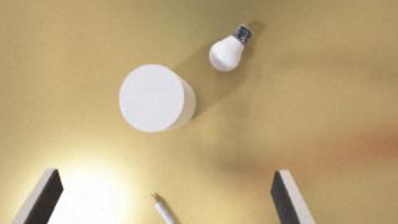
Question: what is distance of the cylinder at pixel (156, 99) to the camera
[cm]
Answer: 22.0 cm

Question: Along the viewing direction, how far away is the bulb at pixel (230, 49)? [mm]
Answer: 254 mm

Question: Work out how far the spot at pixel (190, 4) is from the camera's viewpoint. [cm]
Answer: 29.0 cm

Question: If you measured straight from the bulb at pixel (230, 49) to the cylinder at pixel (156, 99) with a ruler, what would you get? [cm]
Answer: 8.8 cm

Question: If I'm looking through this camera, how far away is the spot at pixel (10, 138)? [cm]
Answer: 31.7 cm

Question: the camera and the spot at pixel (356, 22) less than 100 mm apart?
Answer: no

